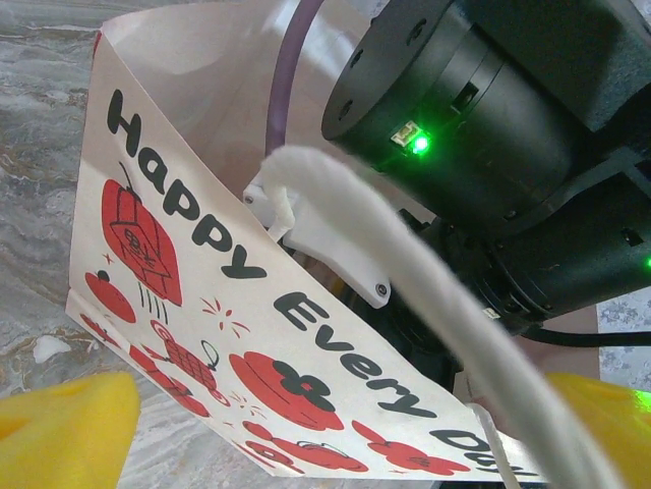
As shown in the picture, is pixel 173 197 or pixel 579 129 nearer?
pixel 579 129

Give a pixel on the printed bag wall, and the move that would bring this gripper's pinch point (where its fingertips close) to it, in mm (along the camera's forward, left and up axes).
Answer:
[203,255], offset (47, 46, 31)

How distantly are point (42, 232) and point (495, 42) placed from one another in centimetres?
34.9

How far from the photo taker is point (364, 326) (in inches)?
5.14

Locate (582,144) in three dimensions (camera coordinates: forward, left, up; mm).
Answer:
(101, -64, 26)

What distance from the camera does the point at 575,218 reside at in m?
0.116

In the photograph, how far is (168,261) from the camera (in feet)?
0.506

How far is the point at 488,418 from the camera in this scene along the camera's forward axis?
14.1 centimetres

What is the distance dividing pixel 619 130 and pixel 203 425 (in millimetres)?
330

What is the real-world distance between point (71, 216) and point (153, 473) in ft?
0.696

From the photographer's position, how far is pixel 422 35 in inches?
3.47

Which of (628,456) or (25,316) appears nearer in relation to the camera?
(628,456)

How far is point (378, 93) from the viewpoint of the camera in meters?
0.095

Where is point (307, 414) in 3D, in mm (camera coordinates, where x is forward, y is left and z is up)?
(193, 11, -82)

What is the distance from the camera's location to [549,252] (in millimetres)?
125

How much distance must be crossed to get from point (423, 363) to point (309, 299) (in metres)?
0.078

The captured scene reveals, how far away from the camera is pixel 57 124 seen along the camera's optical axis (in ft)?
1.168

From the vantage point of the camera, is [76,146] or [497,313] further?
[76,146]
